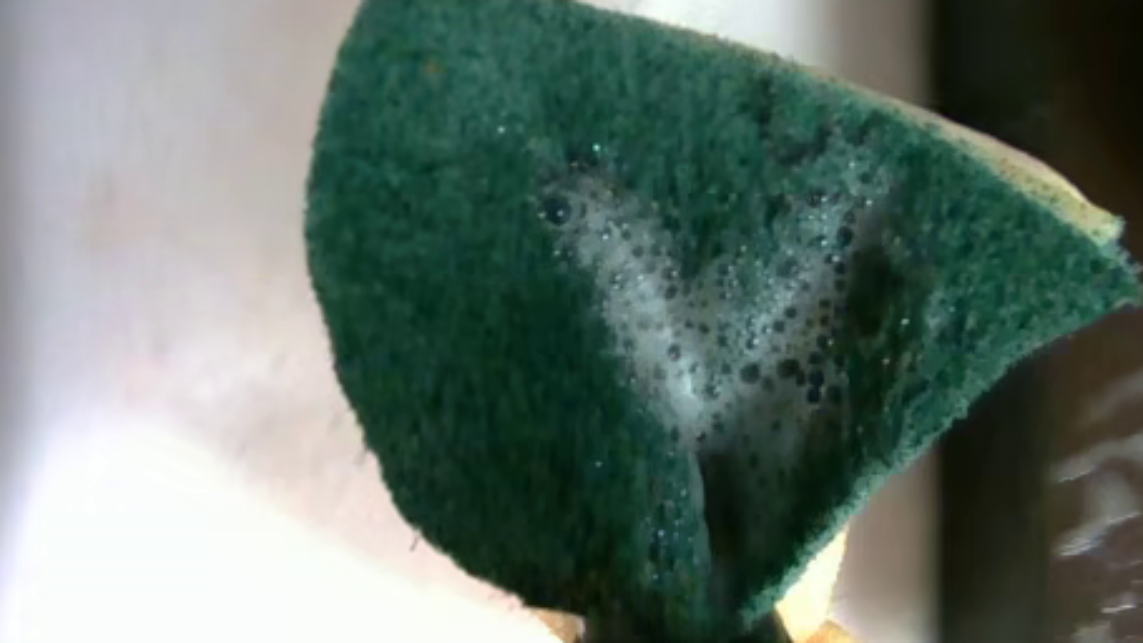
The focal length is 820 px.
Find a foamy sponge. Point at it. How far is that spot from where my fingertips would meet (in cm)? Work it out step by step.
Where the fingertips would meet: pixel (681, 615), depth ≈ 9.5 cm
Foamy sponge: pixel (636, 302), depth ≈ 8.2 cm
Ahead = object depth − fingertip depth = 8.2 − 9.5 = -1.3 cm
Right of the fingertips ≈ -0.4 cm
Down from the fingertips ≈ -3.6 cm
Distance = √(ahead² + right² + down²) = √((-1.3)² + (-0.4)² + (-3.6)²) = 3.8 cm
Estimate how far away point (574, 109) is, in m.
0.084
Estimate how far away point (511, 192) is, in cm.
8.4
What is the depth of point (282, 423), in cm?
14.0
